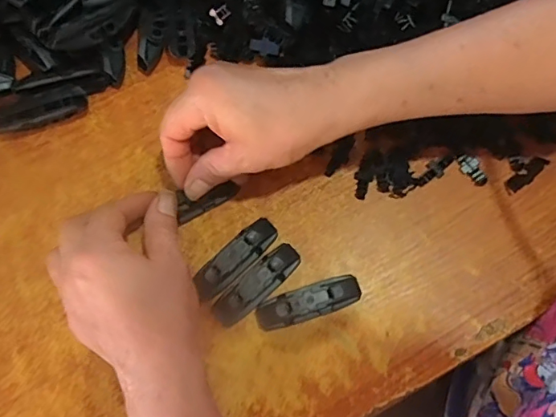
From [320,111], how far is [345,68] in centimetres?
3.1

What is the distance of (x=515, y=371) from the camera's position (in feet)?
1.06

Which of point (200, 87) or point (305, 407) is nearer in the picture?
point (200, 87)

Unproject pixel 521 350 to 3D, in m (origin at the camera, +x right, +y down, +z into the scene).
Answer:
(0.176, 0.103, 0.368)

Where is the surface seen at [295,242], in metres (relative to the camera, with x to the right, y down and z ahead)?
(0.013, 0.025, 0.375)

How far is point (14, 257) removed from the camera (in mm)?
377

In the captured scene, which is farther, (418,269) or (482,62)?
(418,269)

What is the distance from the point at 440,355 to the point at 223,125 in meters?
0.22

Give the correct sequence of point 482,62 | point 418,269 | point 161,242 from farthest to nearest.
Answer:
1. point 418,269
2. point 161,242
3. point 482,62

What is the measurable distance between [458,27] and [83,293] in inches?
10.76

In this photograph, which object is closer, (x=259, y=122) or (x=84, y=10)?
(x=259, y=122)

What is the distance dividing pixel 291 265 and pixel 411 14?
0.20 m

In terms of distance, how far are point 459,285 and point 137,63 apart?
30.5 cm

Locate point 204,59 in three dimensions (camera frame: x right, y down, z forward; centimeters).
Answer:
(-6.0, -12.1, 41.3)

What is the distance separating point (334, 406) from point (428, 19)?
0.917 ft

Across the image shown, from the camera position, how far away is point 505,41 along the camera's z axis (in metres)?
0.28

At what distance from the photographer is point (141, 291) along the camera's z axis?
0.968ft

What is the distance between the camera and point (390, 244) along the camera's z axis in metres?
0.38

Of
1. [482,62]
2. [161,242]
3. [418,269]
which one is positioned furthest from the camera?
[418,269]

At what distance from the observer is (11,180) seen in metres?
0.39

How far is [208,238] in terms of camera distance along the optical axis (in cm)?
37.7

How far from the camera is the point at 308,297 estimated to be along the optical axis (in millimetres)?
347

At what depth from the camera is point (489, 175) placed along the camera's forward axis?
38.5 centimetres
